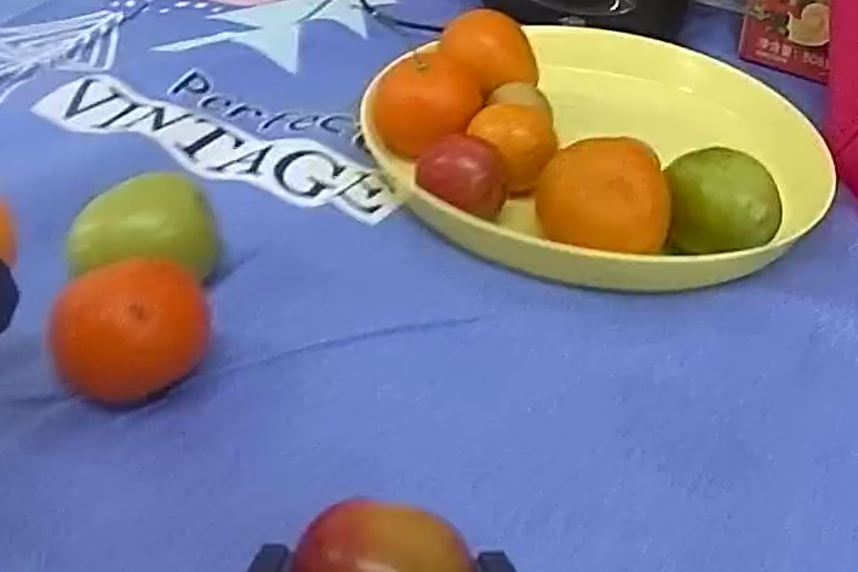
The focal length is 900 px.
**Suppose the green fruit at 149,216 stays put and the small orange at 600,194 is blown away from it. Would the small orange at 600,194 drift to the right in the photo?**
Yes.

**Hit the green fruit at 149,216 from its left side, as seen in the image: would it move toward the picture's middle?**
Yes.

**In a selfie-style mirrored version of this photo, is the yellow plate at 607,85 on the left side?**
Yes.

